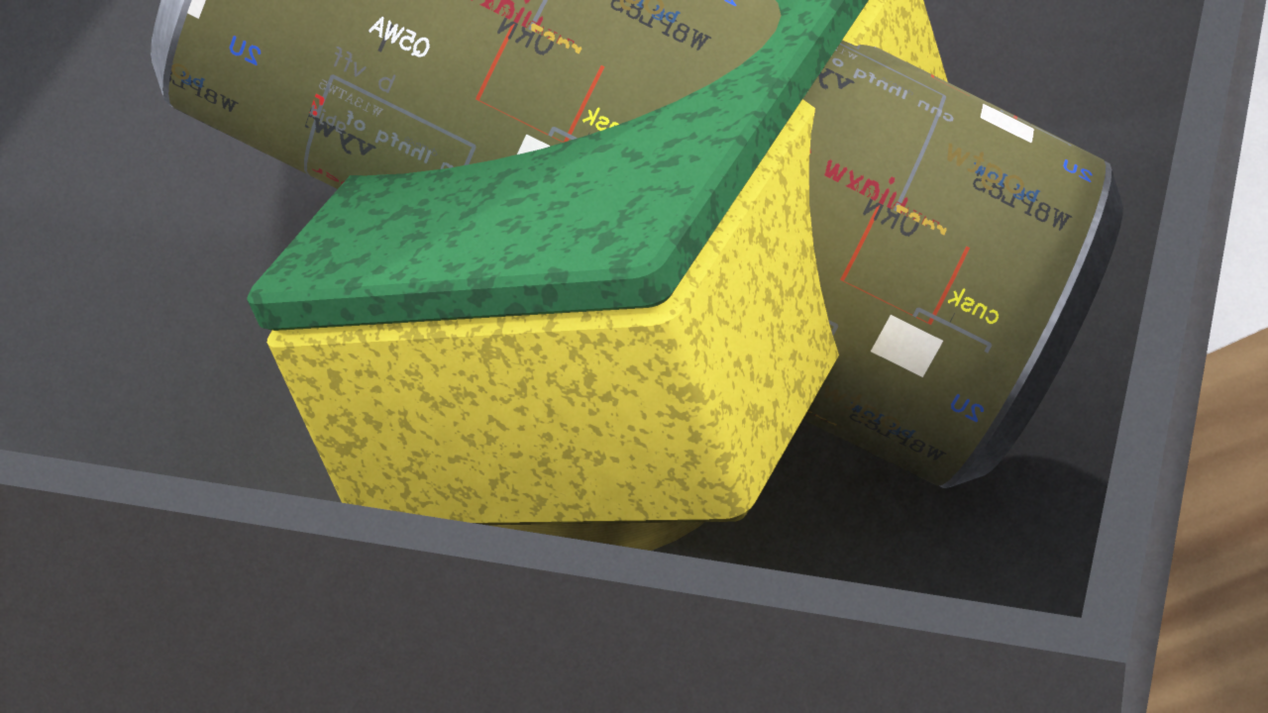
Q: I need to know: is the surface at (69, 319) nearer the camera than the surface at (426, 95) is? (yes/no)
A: No
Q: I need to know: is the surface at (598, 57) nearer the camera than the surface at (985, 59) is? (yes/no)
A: Yes
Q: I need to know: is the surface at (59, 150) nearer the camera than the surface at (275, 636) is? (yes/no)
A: No
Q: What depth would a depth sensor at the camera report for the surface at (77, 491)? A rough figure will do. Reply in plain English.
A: Depth: 310 millimetres.
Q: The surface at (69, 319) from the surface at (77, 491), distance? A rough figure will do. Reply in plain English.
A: Straight line: 143 millimetres.
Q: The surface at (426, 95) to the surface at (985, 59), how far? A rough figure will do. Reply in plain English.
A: Estimated: 160 millimetres.
